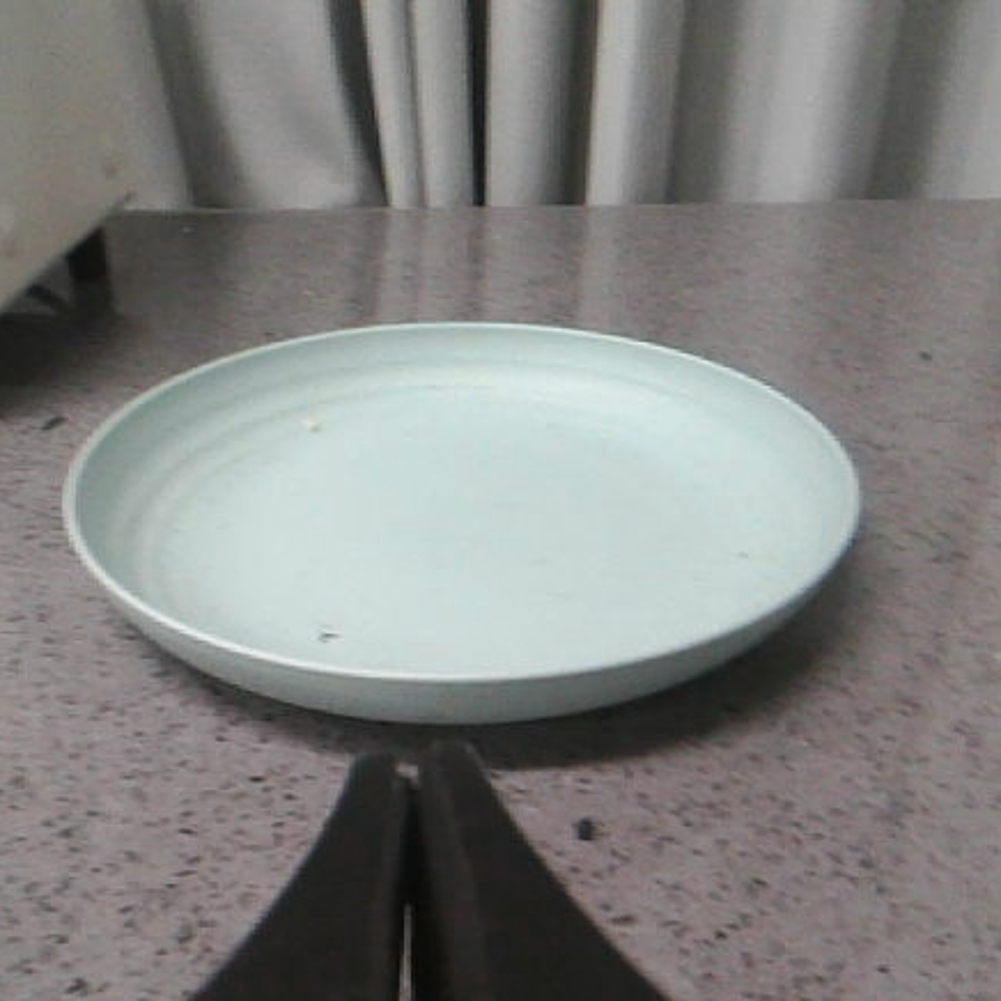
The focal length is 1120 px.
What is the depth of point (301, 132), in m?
0.655
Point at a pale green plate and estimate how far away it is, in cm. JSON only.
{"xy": [389, 522], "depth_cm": 31.1}
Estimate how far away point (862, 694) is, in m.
0.248
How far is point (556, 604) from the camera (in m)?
0.275
